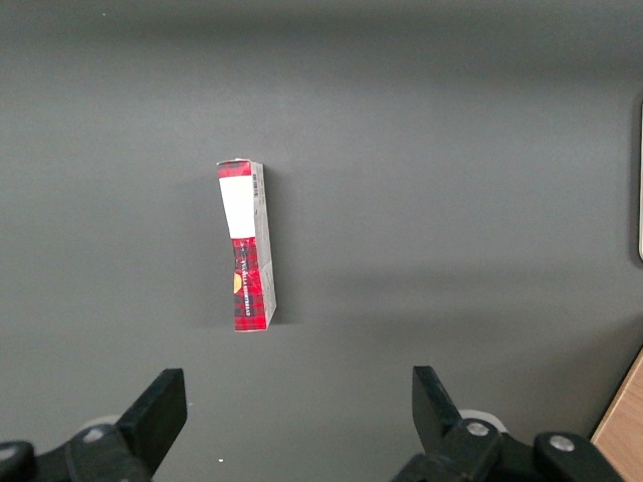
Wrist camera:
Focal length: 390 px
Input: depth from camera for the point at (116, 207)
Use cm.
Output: 52.5 cm.
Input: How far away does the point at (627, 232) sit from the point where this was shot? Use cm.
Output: 53.5 cm.
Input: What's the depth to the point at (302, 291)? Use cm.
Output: 54.7 cm.
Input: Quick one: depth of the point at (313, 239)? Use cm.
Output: 53.4 cm.
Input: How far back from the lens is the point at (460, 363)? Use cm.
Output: 56.8 cm.
